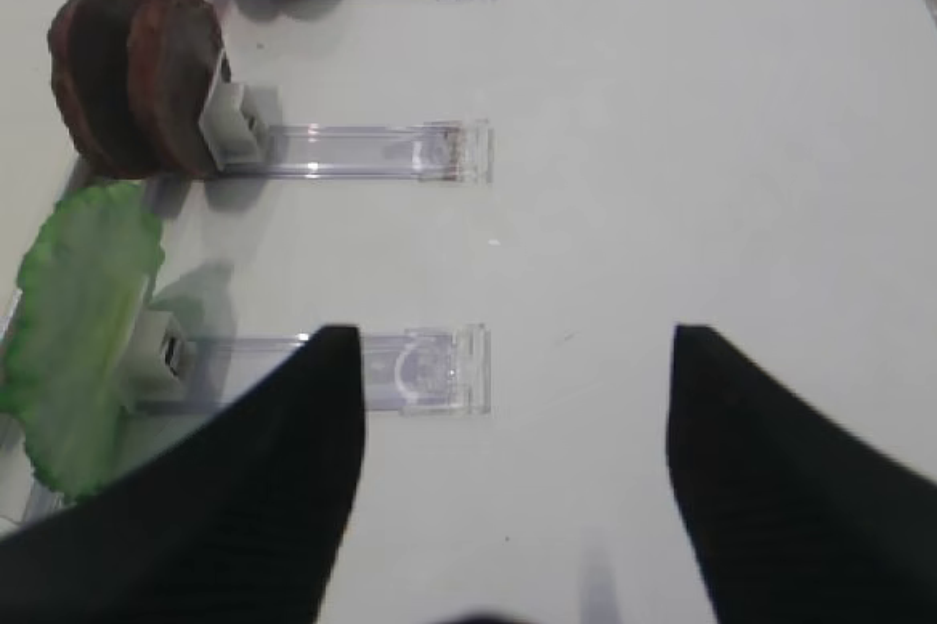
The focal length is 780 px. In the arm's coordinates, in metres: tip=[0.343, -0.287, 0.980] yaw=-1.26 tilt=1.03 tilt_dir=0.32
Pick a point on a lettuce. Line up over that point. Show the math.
Lettuce: at (81, 320)
Going straight down, the gripper lands: below the image
Gap right in the image ≈ -0.151 m
Gap up in the image ≈ 0.082 m
Image right, in the arm's axes = (cos(yaw), sin(yaw)) = (cos(-1.26), sin(-1.26)) = (0.306, -0.952)
Image up, in the arm's axes = (-sin(yaw), cos(yaw)) = (0.952, 0.306)
Move = gap right * image right + gap up * image up = -0.151 * (0.306, -0.952) + 0.082 * (0.952, 0.306) = (0.032, 0.169) m
New position = tip + move = (0.343, -0.287) + (0.032, 0.169) = (0.375, -0.118) m
Distance to move = sqrt(0.032^2 + 0.169^2) = 0.172 m
Lined up before the move (within 0.02 m)? 0.172 >= 0.02, so no
